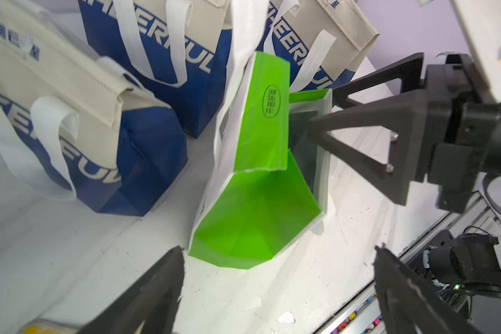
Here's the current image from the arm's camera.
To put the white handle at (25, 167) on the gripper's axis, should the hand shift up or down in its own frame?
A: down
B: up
A: down
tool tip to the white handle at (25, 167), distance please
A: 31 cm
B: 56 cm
A: 31 cm
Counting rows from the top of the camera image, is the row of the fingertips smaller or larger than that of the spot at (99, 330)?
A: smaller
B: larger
A: smaller
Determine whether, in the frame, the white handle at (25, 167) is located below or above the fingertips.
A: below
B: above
B: above
